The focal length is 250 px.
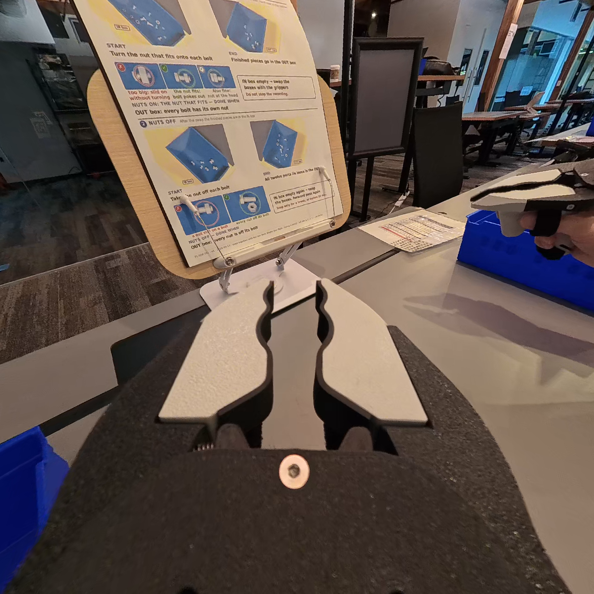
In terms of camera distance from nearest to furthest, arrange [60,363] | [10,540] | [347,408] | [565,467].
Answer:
[347,408] → [10,540] → [565,467] → [60,363]

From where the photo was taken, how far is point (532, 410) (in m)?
0.299

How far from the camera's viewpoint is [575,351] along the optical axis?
1.199ft

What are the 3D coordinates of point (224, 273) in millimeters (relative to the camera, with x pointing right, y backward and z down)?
(-130, -444, -41)

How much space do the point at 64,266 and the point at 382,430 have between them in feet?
9.701

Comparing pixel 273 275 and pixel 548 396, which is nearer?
pixel 548 396

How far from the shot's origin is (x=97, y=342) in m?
0.415

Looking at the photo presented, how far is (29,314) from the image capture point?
1657mm

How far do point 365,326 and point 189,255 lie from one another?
280mm

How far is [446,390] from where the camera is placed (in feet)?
0.232

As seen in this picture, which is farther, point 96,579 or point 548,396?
point 548,396

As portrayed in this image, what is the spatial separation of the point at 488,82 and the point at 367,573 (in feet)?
22.888

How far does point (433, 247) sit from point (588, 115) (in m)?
7.430

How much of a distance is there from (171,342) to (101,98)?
31.3 cm

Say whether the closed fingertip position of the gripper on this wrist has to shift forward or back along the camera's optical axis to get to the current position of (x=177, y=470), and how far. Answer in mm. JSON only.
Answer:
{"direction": "back", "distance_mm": 95}

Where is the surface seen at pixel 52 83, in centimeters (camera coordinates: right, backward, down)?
(-404.0, -411.1, -352.9)

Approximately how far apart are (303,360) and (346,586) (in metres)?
0.338

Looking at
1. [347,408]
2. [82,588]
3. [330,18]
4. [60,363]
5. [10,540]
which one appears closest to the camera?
[82,588]

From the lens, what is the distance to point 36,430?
0.655ft

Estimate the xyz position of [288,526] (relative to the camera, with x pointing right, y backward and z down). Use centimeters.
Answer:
(-0.1, -4.2, 3.9)

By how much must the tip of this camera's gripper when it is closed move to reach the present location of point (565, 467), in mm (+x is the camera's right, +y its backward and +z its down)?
(273, -108, 181)

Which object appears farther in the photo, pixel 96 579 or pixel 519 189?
pixel 519 189

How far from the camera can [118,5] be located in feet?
0.831

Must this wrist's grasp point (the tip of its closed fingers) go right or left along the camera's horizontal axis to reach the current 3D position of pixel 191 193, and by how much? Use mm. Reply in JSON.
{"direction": "left", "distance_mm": 130}

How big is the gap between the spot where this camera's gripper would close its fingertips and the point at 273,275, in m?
0.395

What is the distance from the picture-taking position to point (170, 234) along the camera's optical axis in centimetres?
30.4

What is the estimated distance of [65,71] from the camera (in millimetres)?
4132
